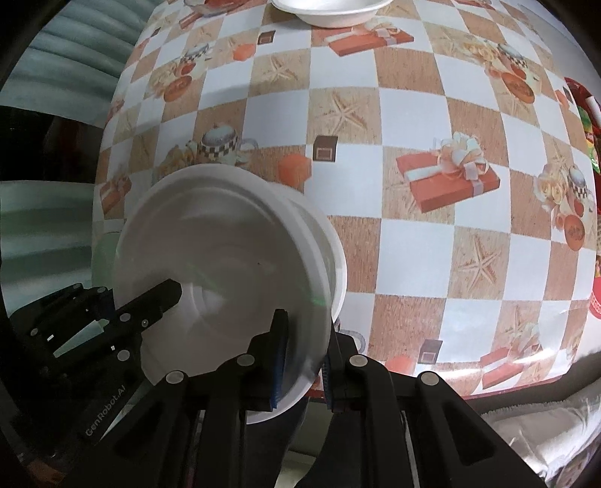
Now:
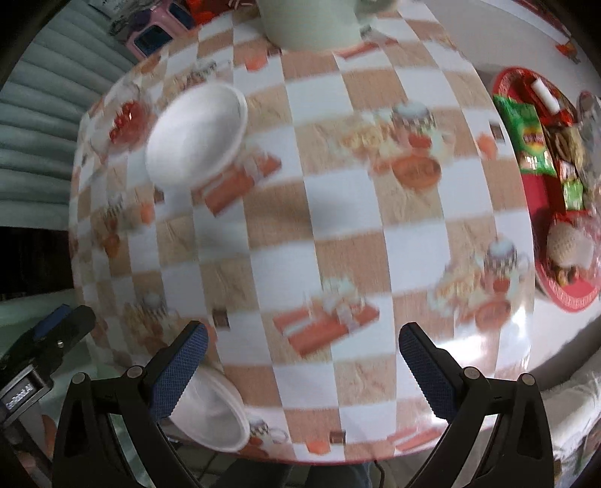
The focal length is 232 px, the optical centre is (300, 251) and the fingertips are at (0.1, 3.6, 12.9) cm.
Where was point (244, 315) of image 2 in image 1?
[361, 147]
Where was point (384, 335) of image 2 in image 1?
[501, 209]
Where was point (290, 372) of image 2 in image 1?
[402, 232]
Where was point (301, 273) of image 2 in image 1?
[432, 119]
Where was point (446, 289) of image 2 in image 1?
[545, 185]
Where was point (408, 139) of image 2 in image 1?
[511, 66]
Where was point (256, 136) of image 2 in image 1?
[388, 18]
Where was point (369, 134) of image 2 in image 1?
[484, 50]
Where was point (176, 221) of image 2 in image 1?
[285, 55]
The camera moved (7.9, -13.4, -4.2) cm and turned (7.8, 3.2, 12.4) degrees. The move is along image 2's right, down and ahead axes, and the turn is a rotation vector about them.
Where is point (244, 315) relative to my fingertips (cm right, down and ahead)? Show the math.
Same point in image 1: (361, 147)
Lens distortion: too large to triangulate
Depth ≈ 22.6 cm
Right of the camera ≈ -5.7 cm
Down from the camera ≈ 6.5 cm
Offset = (right, down, depth) - fingertips = (-5.7, 6.5, 22.6) - (0.1, 3.6, 12.9) = (-5.8, 2.9, 9.7) cm
Would the fingertips close on that exact spot? no
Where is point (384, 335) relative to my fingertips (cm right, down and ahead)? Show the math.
Same point in image 1: (501, 209)
Lens distortion: too large to triangulate
Depth ≈ 19.9 cm
Right of the camera ≈ 7.9 cm
Down from the camera ≈ 7.9 cm
Offset = (right, down, depth) - fingertips = (7.9, 7.9, 19.9) - (0.1, 3.6, 12.9) = (7.8, 4.3, 7.0) cm
Would the fingertips close on that exact spot? no
